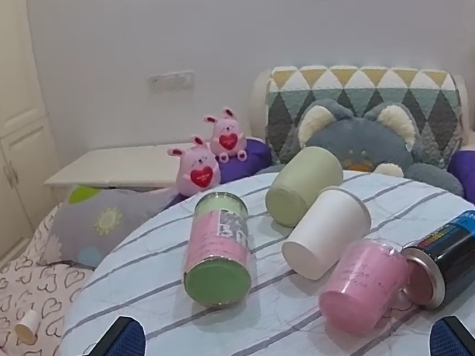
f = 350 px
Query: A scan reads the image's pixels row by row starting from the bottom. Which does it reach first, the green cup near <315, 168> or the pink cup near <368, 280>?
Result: The pink cup
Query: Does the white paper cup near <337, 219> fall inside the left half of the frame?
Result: No
